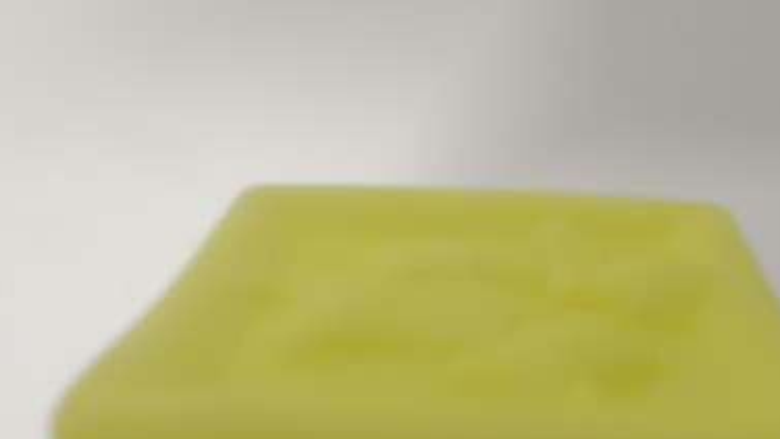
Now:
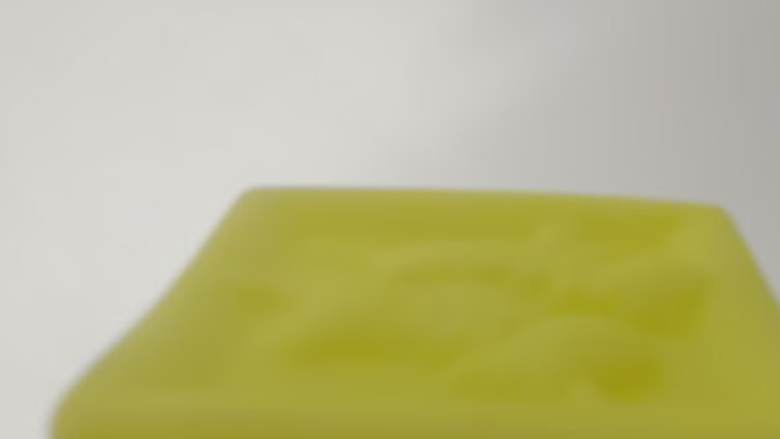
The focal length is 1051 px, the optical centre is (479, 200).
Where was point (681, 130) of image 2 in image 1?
out of view
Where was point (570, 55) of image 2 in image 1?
[622, 172]
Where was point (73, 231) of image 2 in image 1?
out of view
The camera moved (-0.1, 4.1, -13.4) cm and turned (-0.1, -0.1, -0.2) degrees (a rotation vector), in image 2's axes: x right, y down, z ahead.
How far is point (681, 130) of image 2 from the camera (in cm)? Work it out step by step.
In image 1: out of view, so can't triangulate
Depth by eye ≈ 34.3 cm
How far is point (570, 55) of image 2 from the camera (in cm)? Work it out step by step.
In image 1: (622, 172)
Lens distortion: small
Without the rotation = (622, 172) rotated by (0.1, 0.1, 0.2) degrees = (624, 171)
Parallax in y = 171 − 55 = 116 px
Pixels from centre = 171 − 200 = -29 px
Depth = (focal length × move down − pixels from centre × move ahead) / parallax = (1051 × 4.1 − (-29) × (-13.4)) / 116 = (4309.1 − 388.6) / 116 = 3920.5 / 116 = 33.8 cm
